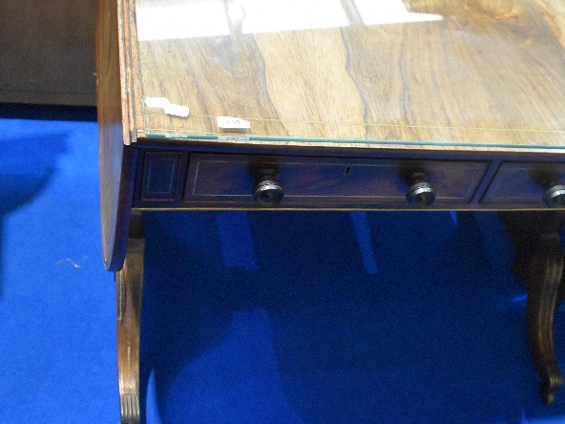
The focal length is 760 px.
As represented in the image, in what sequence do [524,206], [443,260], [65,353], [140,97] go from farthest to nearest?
[443,260], [65,353], [524,206], [140,97]

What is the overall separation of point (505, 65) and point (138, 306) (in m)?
0.98

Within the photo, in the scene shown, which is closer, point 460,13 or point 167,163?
point 167,163

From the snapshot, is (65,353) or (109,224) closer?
(109,224)

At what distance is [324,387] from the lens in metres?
1.93

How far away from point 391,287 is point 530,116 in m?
0.91

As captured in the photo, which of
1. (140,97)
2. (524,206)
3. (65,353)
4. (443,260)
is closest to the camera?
(140,97)

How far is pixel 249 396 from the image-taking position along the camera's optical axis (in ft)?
6.15

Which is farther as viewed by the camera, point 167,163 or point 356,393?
point 356,393

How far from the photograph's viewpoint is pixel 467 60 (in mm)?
1494

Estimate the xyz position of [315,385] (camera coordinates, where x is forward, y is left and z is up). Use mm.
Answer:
(1930, -84, -433)

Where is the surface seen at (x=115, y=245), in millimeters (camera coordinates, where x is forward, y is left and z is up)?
(1307, 277, -56)

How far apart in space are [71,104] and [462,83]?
137 centimetres

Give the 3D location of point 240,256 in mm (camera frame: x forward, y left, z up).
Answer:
(2176, 118, -124)

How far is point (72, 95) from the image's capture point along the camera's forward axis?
235 cm

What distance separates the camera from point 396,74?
1.40 m

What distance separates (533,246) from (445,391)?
1.70ft

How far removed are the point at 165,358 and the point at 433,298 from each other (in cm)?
79

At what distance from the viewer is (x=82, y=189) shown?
86.5 inches

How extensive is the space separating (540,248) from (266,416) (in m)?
0.89

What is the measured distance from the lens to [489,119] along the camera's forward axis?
1.36m

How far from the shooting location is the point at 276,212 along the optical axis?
233 centimetres

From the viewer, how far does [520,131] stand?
1.36 m
